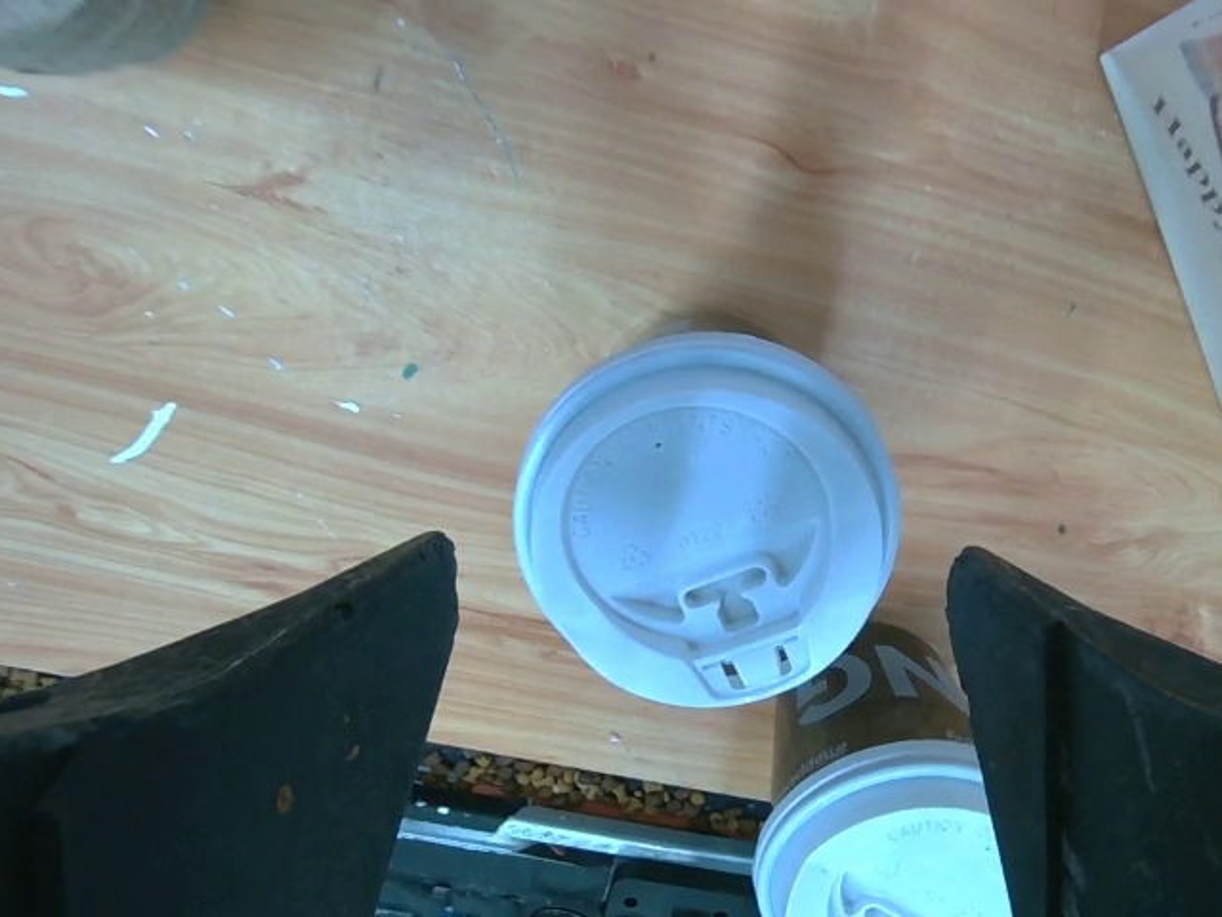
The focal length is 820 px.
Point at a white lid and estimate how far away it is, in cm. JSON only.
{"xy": [703, 486], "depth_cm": 17.6}
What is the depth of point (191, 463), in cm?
28.0
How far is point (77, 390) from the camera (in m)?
0.269
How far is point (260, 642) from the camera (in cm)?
9.3
